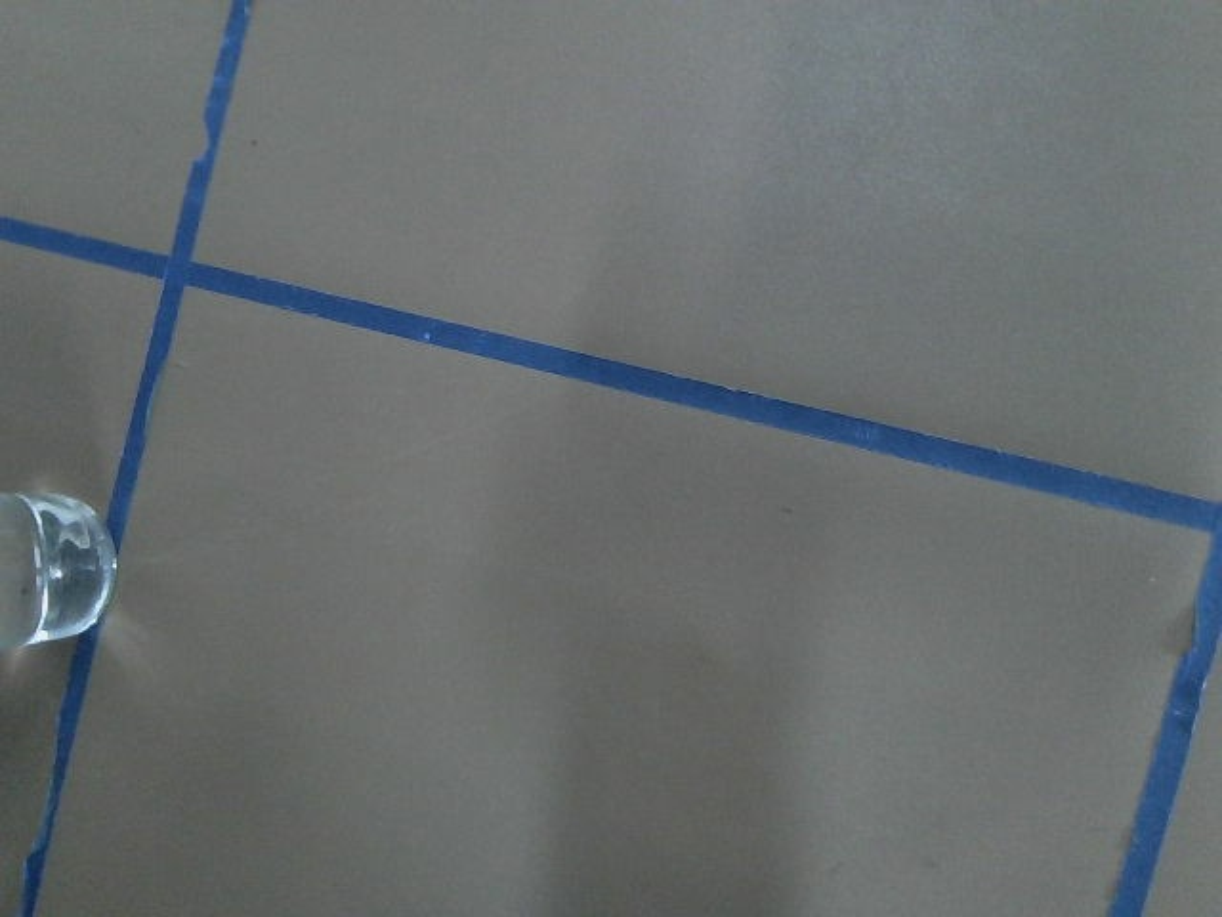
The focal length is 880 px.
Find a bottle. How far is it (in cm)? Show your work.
Position in the image: (58, 549)
Endpoints: (58, 495), (58, 637)
Apparent size = 637 - 495 = 142 px
Actual size ≈ 5.6 cm
Depth = focal length × actual size / apparent size = 880 × 5.6 / 142 = 34.7 cm
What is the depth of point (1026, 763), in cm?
29.7
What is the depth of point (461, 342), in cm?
33.7
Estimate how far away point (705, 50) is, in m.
0.322
